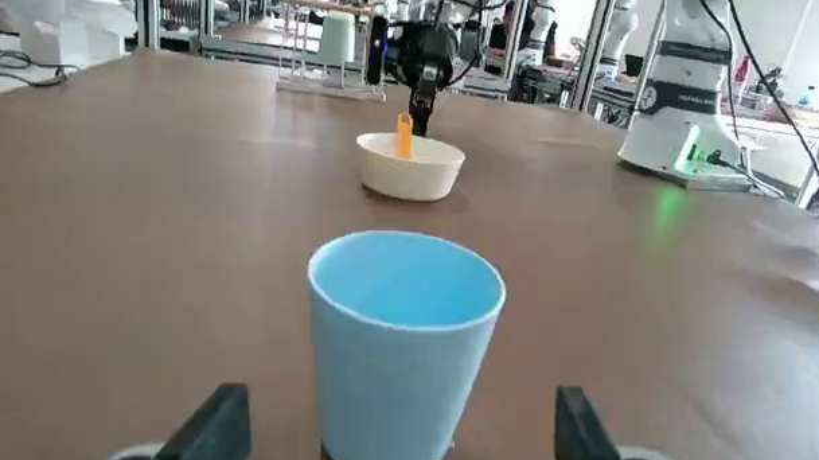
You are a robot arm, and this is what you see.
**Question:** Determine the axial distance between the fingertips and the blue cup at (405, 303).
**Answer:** 8.7 cm

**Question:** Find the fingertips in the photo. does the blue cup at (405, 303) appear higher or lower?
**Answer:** higher

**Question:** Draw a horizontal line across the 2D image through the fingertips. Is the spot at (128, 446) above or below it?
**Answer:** below

